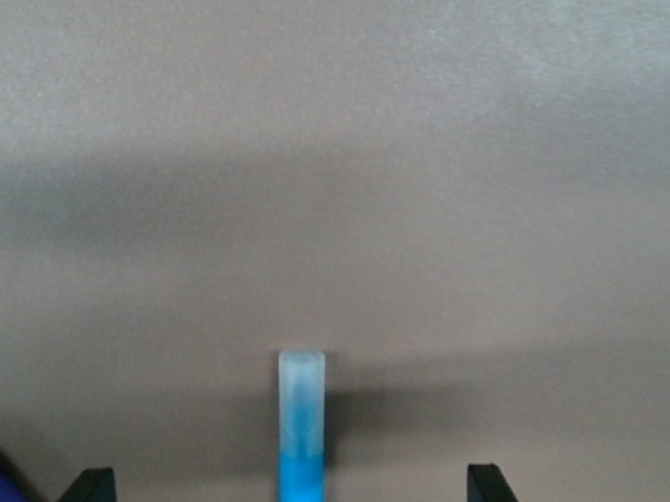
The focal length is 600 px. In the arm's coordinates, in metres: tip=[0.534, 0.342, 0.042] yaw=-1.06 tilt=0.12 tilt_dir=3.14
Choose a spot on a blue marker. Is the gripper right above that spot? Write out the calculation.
Blue marker: at (302, 368)
Spot straight below the gripper: (302, 423)
Error right in the image ≈ -0.001 m
Error up in the image ≈ 0.017 m
Image right, in the arm's axes = (cos(yaw), sin(yaw)) = (cos(-1.06), sin(-1.06)) = (0.489, -0.872)
Image up, in the arm's axes = (-sin(yaw), cos(yaw)) = (0.872, 0.489)
Move = error right × image right + error up × image up = -0.001 × (0.489, -0.872) + 0.017 × (0.872, 0.489) = (0.014, 0.009) m
Target = tip + move = (0.534, 0.342) + (0.014, 0.009) = (0.548, 0.351) m
Length of the move = √(0.014² + 0.009²) = 0.017 m
Lined up (within 0.02 m)? 0.017 < 0.02, so yes
